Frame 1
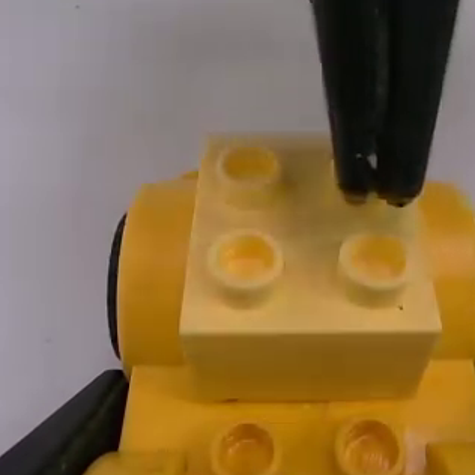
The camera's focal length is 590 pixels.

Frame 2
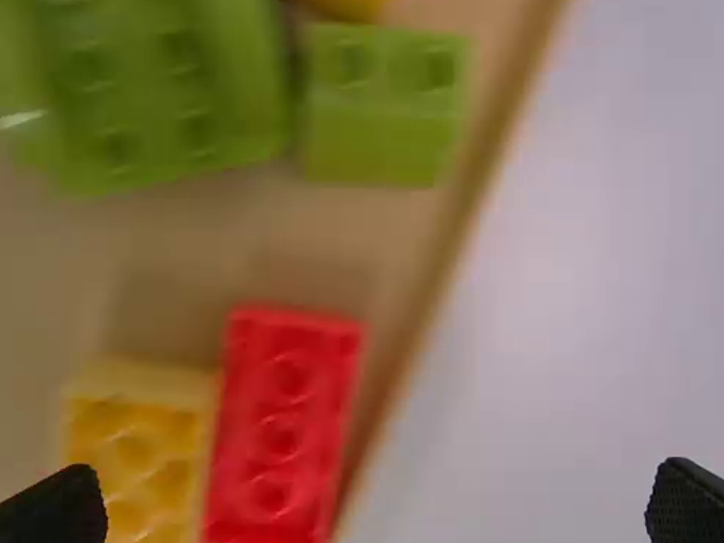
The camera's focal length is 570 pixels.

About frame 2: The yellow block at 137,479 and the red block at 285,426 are thirty-seven millimetres apart.
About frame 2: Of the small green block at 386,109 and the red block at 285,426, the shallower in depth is the small green block.
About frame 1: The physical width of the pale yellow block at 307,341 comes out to thirty millimetres.
